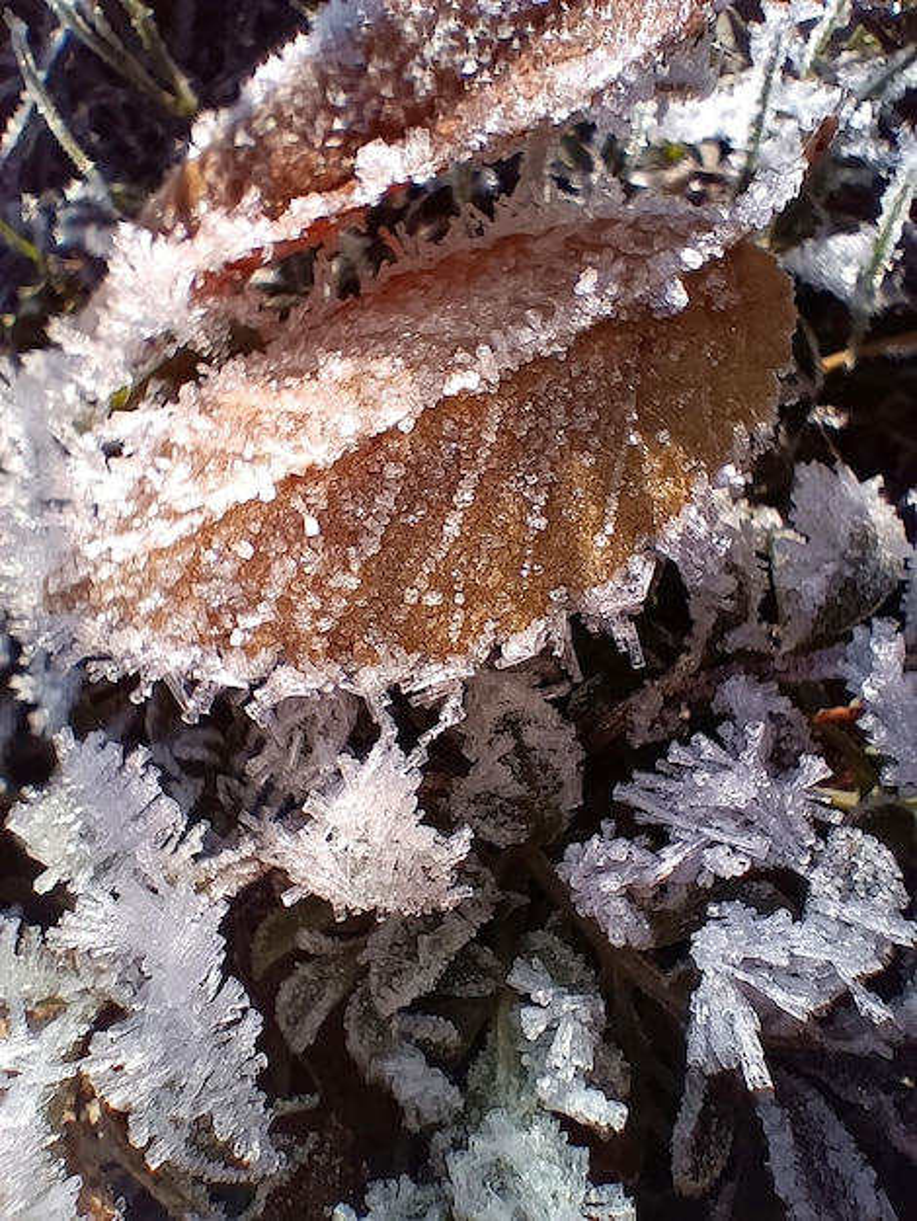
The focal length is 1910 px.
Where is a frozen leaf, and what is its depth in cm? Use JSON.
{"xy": [369, 463], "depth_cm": 11.2}
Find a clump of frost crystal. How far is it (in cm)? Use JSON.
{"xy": [703, 818], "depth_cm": 12.2}
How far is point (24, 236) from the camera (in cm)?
15.1
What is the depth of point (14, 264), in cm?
15.2
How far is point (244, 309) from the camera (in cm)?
12.4
